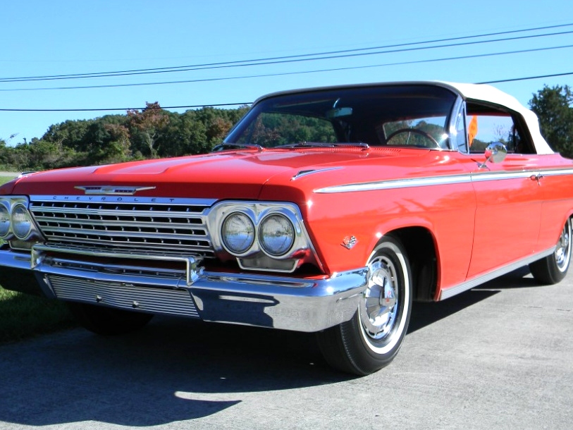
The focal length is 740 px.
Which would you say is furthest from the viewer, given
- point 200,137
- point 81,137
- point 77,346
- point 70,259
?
point 81,137

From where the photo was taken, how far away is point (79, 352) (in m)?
4.27

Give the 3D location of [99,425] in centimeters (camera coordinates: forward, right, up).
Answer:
(308, -78, -88)

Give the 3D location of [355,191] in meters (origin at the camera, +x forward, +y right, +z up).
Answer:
(3.44, 0.32, 0.11)

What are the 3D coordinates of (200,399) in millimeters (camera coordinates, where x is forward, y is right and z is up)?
(3422, -399, -855)

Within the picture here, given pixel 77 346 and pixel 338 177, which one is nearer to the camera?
pixel 338 177

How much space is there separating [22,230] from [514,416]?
2617 millimetres

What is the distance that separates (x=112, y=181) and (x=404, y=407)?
1718 mm

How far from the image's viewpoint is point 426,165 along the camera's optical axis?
414 cm

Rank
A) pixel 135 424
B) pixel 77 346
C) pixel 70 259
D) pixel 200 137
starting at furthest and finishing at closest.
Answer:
pixel 200 137 → pixel 77 346 → pixel 70 259 → pixel 135 424

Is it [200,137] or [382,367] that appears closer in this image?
[382,367]

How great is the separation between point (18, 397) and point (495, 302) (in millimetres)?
3690

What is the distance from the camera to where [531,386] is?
11.8 ft

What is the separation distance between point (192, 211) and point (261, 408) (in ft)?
3.05

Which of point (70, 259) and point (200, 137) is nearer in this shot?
point (70, 259)

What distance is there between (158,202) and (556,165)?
12.7 ft

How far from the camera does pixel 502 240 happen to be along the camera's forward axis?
4910 millimetres

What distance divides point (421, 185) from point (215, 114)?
26.8 meters

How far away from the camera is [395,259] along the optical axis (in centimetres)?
387

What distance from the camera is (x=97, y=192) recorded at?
11.7ft

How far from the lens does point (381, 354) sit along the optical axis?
3.79m

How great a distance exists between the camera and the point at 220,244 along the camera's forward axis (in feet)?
10.6

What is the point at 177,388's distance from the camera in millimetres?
3584
